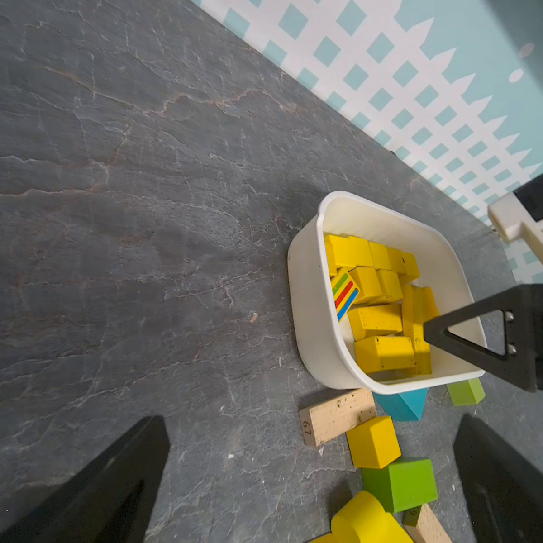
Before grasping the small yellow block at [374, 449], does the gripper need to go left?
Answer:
No
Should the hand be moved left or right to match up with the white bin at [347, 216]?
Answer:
Right
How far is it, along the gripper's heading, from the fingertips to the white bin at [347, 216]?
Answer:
0.228 meters
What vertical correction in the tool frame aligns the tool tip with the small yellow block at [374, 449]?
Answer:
Down by 0.140 meters
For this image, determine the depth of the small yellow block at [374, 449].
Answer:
0.236 meters
